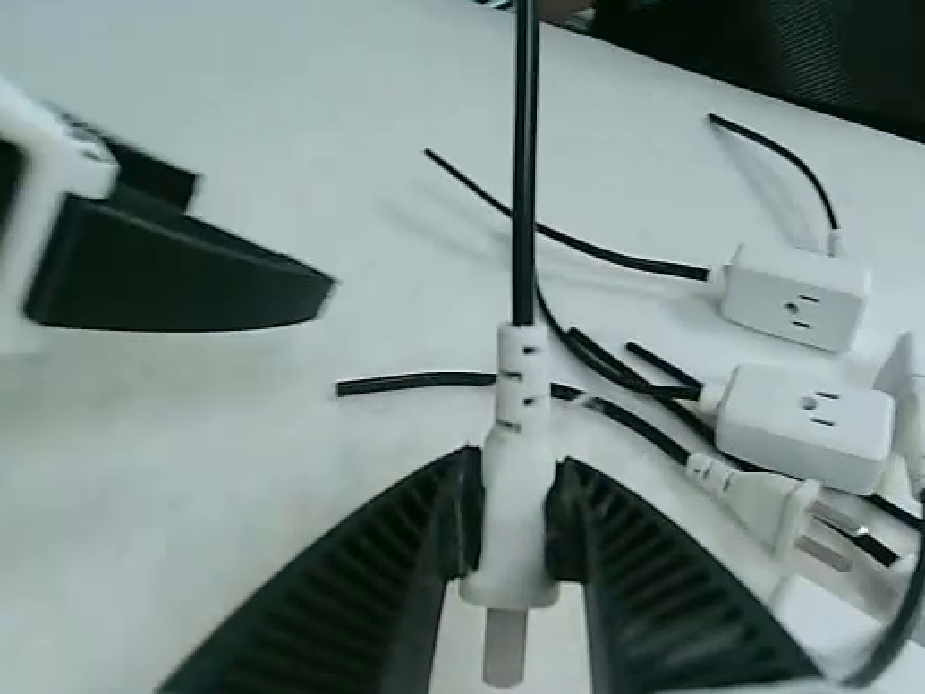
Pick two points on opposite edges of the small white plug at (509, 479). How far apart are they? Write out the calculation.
Real size ≈ 6.3 cm
Edges: (509, 324), (509, 685)
Apparent size = 685 - 324 = 361 px
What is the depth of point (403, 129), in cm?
42.7
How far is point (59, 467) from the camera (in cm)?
25.9
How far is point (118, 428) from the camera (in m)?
0.272
